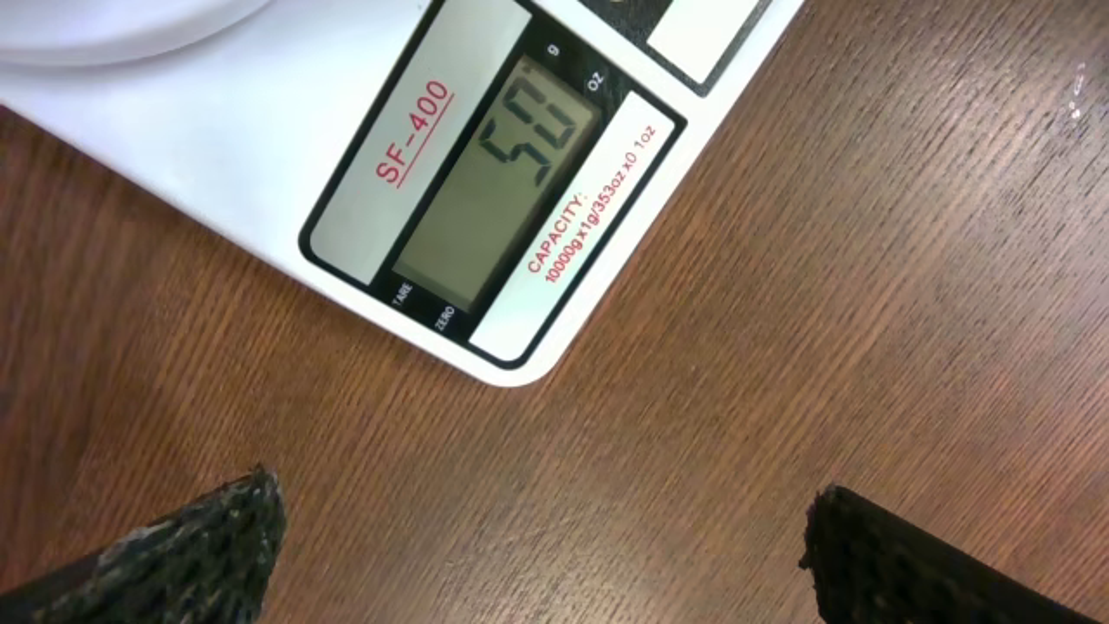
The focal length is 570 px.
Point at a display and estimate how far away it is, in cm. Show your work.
Position in the image: (538, 123)
Endpoints: (434, 291), (563, 84)
Span in the image = sqrt((563 - 434)^2 + (291 - 84)^2) = 244 px
True span: about 5.1 cm
Depth = focal length * true span / span in the image = 570 * 5.1 / 244 = 11.9 cm
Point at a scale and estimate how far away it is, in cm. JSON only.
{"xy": [437, 149], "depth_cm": 11.5}
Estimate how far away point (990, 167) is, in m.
0.14
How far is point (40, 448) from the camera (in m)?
0.15
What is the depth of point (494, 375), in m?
0.13
